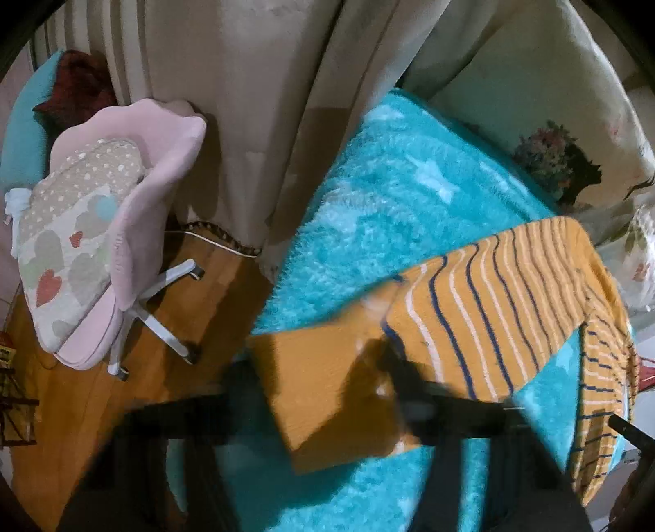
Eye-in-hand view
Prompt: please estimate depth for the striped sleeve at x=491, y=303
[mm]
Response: It's 161 mm away.

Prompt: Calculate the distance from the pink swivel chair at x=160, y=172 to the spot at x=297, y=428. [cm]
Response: I get 39.8 cm.

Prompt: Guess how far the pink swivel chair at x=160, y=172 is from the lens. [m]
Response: It's 0.309 m away.

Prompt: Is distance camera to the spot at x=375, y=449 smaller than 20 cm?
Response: yep

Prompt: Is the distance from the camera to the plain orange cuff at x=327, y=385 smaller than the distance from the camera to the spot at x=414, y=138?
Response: yep

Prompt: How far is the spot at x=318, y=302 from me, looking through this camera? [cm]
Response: Maybe 13.4 cm.

